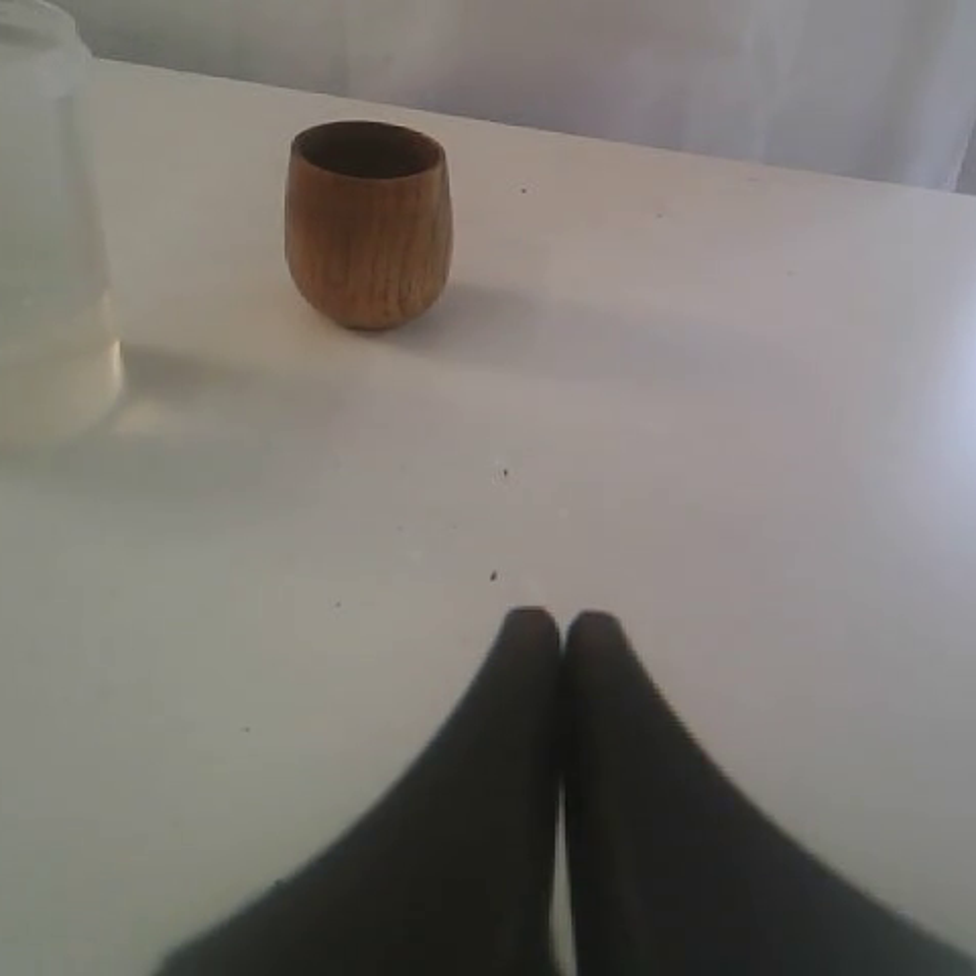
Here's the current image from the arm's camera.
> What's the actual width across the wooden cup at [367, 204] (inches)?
2.9 in
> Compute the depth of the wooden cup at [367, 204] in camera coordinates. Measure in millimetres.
419 mm
